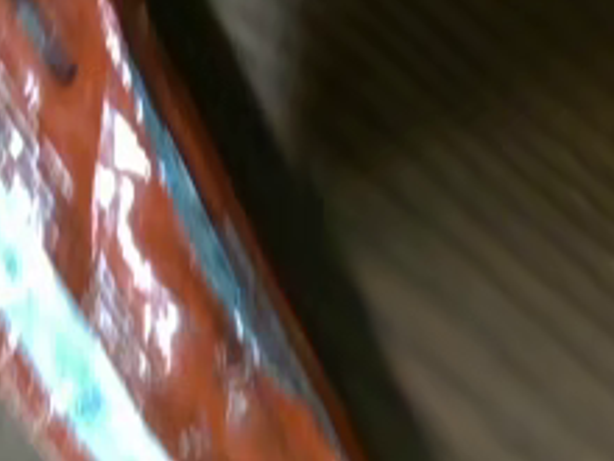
closer to camera: point (29, 308) or point (484, 216)? Answer in a sentence.
Answer:
It's point (29, 308).
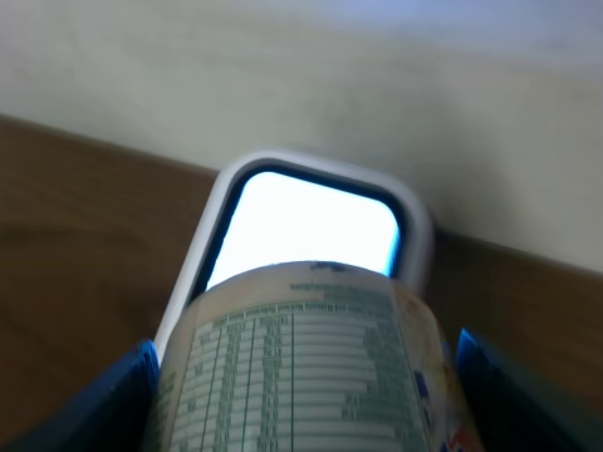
closer to camera: point (455, 412) or point (40, 285)? Answer in a sentence.
Answer:
It's point (455, 412).
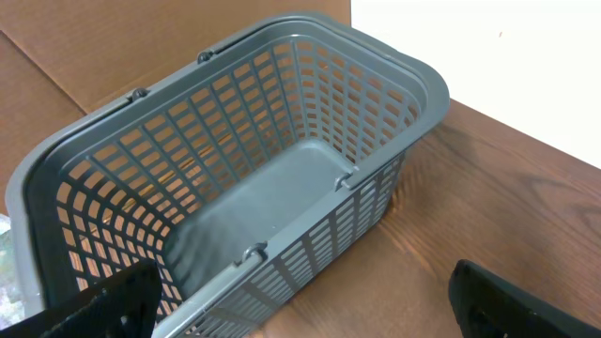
closer to camera: point (456, 221) or point (36, 169)? Answer in a sentence.
Answer:
It's point (36, 169).
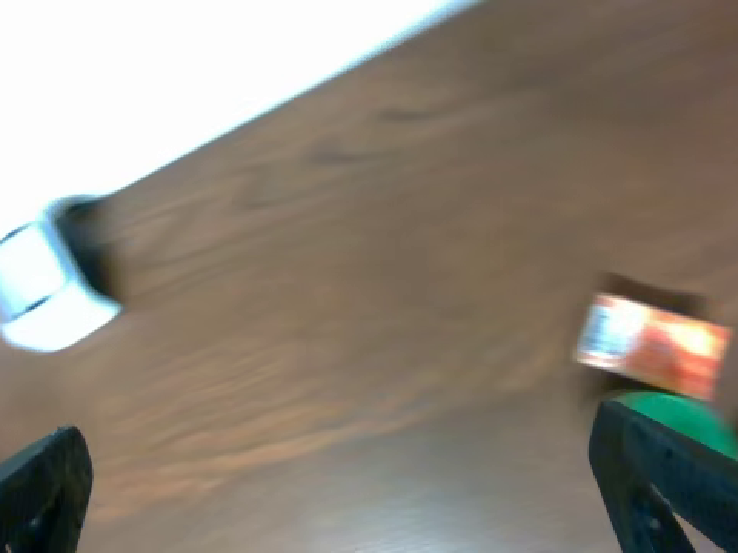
closer to camera: point (668, 72) or point (717, 409)? Answer in a sentence.
Answer:
It's point (717, 409).
